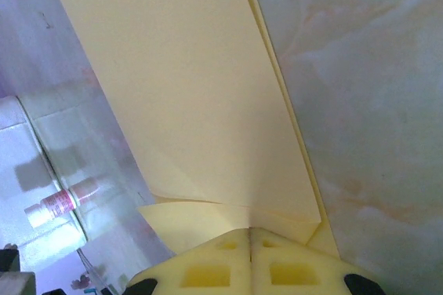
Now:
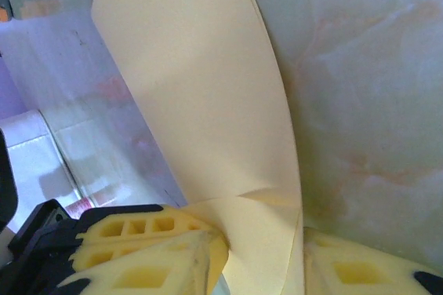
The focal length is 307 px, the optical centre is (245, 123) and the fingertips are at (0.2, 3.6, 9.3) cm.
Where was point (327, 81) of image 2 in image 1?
[316, 87]
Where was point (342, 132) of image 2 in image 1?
[332, 150]
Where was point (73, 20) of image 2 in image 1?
out of view
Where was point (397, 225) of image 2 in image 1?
[395, 268]
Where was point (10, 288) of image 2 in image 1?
out of view
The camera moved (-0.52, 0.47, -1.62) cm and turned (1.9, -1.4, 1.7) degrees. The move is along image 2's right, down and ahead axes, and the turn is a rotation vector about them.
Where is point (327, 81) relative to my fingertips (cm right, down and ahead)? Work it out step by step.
Match in image 1: (316, 87)
Lens distortion: small
Corrected for the turn = (316, 87) rotated by (-1.9, 1.4, -1.7) degrees = (323, 95)
Parallax in y = 95 − 81 = 14 px
Pixels from centre = 95 − 123 = -28 px
Depth = (focal length × move down − pixels from centre × move ahead) / parallax = (307 × 0.47 − (-28) × (-1.62)) / 14 = (144.29 − 45.36) / 14 = 98.93 / 14 = 7.1 cm
Right of the camera = (x − centre x) × depth / focal length = (327 − 245) × 7.1 / 307 = 1.9 cm
Down from the camera = (y − centre y) × depth / focal length = (81 − 123) × 7.1 / 307 = -1.0 cm
Offset = (right, down, depth) − fingertips = (1.9, -1.0, 7.1) − (0.2, 3.6, 9.3) = (1.7, -4.6, -2.2) cm
Between the fingers? no
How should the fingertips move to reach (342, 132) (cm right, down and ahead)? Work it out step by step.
Match in image 1: (332, 150)
Lens distortion: small
Corrected for the turn = (332, 150) rotated by (-1.9, 1.4, -1.7) degrees = (341, 158)
Parallax in y = 158 − 132 = 26 px
Pixels from centre = 158 − 123 = 35 px
Depth = (focal length × move down − pixels from centre × move ahead) / parallax = (307 × 0.47 − 35 × (-1.62)) / 26 = (144.29 − (-56.7)) / 26 = 200.99 / 26 = 7.7 cm
Right of the camera = (x − centre x) × depth / focal length = (342 − 245) × 7.7 / 307 = 2.4 cm
Down from the camera = (y − centre y) × depth / focal length = (132 − 123) × 7.7 / 307 = 0.2 cm
Offset = (right, down, depth) − fingertips = (2.4, 0.2, 7.7) − (0.2, 3.6, 9.3) = (2.2, -3.4, -1.6) cm
Between the fingers? no
